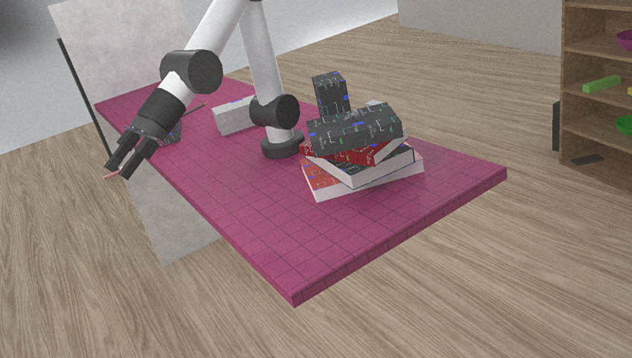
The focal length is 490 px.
<question>How far from the camera would you say the book at (354, 130) is? Tell me briefly.</question>
<answer>I'd estimate 38.9 inches.</answer>
<question>I need to know: is the point at (363, 112) over 65 inches from the camera?</question>
<answer>no</answer>
<question>How far does the point at (342, 113) lie from the point of view of this shot? Tell me briefly.</question>
<answer>It's roughly 42.7 inches from the lens.</answer>
<question>whats closer to the camera the point at (300, 136) or the point at (256, 300)
Tell me briefly.</question>
<answer>It's the point at (300, 136).</answer>
<question>Please estimate how far the book at (354, 130) lies from the point at (363, 112). Tell me briefly.</question>
<answer>Approximately 3.5 inches.</answer>
<question>Kindly provide the distance between the point at (73, 58) and the point at (300, 136). Tell me briefly.</question>
<answer>Roughly 53.9 inches in a straight line.</answer>
<question>Find the depth of the point at (279, 241). Tell me briefly.</question>
<answer>About 36.2 inches.</answer>
